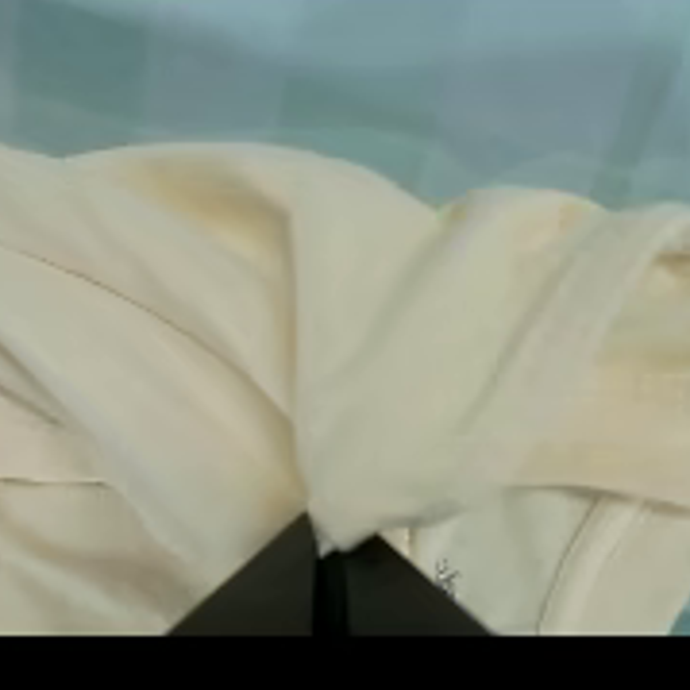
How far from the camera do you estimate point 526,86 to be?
202 millimetres

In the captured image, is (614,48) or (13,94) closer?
(614,48)

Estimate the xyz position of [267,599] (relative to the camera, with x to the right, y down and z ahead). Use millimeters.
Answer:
(-13, 41, 143)

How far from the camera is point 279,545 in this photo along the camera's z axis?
16.9cm

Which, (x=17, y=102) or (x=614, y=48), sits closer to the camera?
(x=614, y=48)

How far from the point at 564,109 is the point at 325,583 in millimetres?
116

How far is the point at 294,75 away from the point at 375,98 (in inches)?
0.85

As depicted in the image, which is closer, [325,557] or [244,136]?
[325,557]

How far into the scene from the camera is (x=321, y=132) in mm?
223

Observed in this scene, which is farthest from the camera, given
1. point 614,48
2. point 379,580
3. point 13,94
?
point 13,94

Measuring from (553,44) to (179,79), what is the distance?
0.312 feet

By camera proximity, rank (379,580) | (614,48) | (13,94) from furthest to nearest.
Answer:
(13,94) > (614,48) > (379,580)

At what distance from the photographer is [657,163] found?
0.20m

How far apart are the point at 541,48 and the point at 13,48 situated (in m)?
0.14

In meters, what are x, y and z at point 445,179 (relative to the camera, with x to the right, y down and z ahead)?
(0.024, -0.040, 0.217)

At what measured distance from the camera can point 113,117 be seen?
0.793ft

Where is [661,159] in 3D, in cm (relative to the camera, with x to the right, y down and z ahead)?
(7.0, -4.1, 19.8)

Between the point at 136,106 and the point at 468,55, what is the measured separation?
9.1 centimetres

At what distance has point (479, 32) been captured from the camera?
0.20 meters

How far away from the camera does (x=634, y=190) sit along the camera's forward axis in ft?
0.67

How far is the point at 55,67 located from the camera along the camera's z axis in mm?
242

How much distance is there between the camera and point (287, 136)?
0.23 metres
